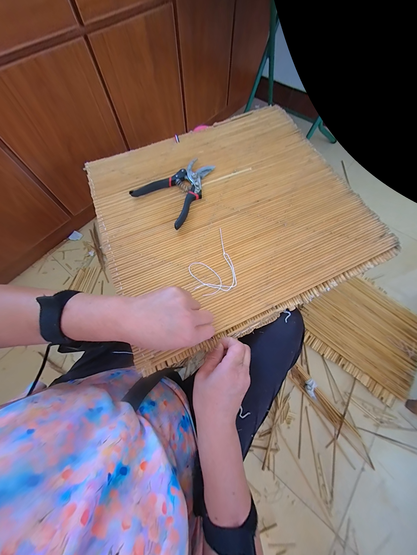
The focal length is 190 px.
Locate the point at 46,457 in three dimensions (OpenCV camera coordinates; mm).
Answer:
(-153, 170, 178)

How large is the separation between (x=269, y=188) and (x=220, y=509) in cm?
52.9

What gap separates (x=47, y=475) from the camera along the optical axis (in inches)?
6.70

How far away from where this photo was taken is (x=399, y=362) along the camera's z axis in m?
0.67

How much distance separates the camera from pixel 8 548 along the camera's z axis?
0.13m

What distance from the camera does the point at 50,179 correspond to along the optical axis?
71.5 cm

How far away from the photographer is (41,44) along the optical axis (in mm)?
480

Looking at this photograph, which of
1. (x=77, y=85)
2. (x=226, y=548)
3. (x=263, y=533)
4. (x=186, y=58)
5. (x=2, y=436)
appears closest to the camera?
(x=2, y=436)

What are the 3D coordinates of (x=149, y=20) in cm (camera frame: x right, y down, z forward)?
(-20.4, -89.2, 65.5)

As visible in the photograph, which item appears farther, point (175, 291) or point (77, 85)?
point (77, 85)

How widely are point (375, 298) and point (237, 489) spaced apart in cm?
86.0

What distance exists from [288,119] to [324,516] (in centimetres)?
111.6

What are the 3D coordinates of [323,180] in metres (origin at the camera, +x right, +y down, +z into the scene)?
(0.262, -0.222, 0.431)

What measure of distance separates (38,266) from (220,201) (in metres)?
0.85

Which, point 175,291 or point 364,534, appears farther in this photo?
point 364,534

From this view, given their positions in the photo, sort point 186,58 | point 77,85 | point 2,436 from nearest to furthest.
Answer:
point 2,436 → point 77,85 → point 186,58

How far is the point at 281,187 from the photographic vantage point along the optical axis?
432mm

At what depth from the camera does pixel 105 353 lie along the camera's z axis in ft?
1.24

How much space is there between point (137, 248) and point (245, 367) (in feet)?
0.94

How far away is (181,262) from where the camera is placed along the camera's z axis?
36.2 centimetres

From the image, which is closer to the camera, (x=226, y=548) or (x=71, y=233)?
(x=226, y=548)

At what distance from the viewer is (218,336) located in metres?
0.31

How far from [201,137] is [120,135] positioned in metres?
0.53
